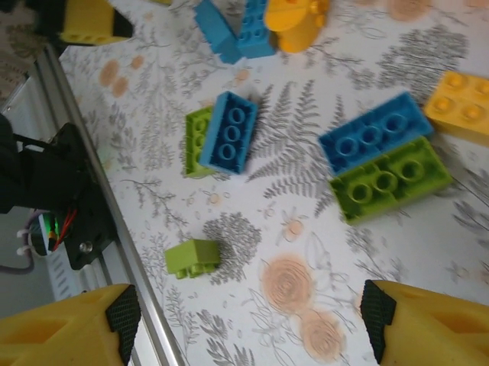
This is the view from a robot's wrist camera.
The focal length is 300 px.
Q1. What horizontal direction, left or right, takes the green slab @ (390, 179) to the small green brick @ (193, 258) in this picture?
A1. Left.

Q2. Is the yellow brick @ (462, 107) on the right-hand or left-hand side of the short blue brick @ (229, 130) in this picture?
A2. Right.

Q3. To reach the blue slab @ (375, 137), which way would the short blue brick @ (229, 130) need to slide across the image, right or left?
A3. Right.

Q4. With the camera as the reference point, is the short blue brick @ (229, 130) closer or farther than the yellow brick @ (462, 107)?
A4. Farther.

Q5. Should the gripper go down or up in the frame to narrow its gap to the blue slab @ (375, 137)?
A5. Up.

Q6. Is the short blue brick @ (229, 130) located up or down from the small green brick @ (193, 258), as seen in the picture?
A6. Up.

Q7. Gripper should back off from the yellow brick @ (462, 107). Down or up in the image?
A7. Down.

